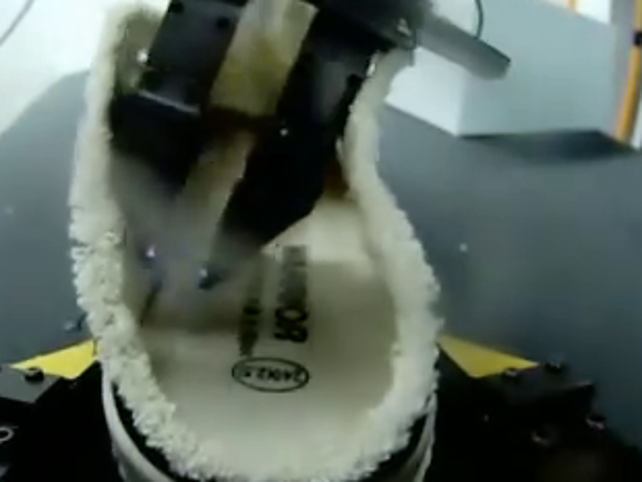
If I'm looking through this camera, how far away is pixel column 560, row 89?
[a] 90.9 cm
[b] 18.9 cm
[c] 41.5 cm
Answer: [c]
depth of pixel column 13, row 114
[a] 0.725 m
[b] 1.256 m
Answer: [b]
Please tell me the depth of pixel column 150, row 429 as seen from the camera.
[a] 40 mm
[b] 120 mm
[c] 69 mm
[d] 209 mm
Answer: [c]
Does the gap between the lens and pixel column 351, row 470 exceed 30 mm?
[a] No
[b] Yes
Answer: [b]
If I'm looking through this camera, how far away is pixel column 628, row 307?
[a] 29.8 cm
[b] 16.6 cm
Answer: [b]
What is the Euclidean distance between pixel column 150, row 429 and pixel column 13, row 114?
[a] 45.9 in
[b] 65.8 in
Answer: [b]
